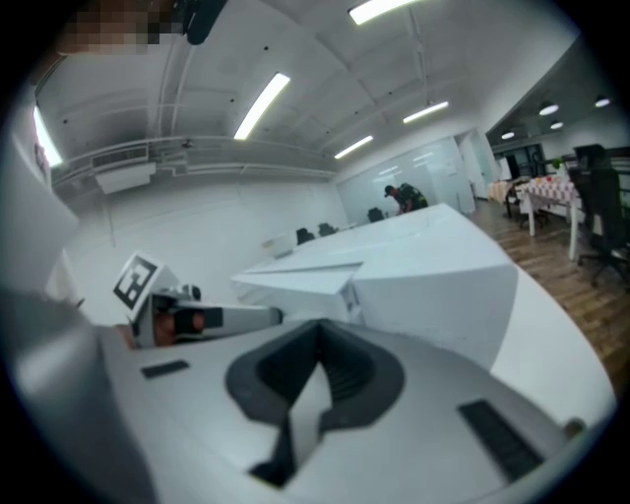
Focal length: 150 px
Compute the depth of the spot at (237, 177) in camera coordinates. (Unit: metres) 3.05 meters
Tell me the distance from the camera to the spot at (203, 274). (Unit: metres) 2.31 meters
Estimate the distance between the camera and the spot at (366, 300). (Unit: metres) 0.11 meters
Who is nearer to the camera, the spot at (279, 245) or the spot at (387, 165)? the spot at (279, 245)
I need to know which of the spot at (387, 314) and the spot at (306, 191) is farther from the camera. the spot at (306, 191)
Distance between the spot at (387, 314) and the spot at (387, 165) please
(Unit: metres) 5.51 meters
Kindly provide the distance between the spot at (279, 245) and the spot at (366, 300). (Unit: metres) 0.26 meters
